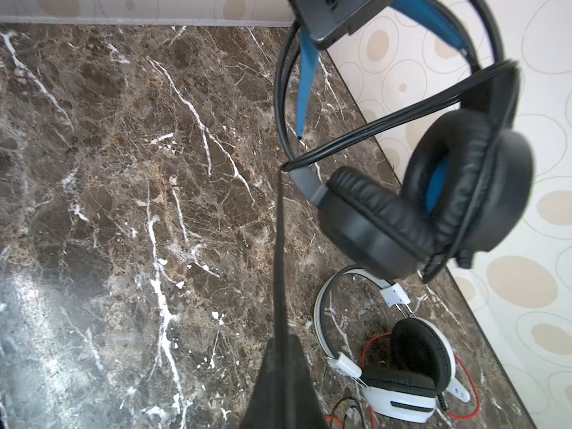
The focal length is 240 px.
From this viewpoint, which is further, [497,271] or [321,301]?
[497,271]

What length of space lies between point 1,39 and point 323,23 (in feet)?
1.645

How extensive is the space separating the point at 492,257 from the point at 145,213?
0.662 m

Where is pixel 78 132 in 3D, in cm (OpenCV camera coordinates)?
(-29.9, -11.1, 34.3)

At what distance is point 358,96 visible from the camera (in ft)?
2.081

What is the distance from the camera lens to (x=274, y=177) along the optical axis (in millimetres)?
449

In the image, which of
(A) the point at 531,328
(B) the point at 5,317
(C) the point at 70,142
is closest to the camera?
(B) the point at 5,317

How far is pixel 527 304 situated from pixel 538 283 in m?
0.052

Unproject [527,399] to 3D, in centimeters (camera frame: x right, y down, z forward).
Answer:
(52.5, 37.7, 53.3)

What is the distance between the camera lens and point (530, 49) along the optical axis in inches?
14.81

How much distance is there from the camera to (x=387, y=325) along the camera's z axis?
1.462 ft

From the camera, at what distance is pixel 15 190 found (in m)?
0.296

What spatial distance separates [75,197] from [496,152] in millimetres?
447

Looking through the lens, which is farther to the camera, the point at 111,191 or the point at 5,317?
the point at 111,191

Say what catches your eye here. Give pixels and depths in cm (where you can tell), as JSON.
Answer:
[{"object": "black headphones", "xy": [424, 207]}, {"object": "white headphones", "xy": [405, 393], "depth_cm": 31.7}, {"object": "black cord", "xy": [280, 260]}]

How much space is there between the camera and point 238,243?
0.385 metres

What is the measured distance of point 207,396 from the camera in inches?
12.15

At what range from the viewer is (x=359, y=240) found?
0.174 meters
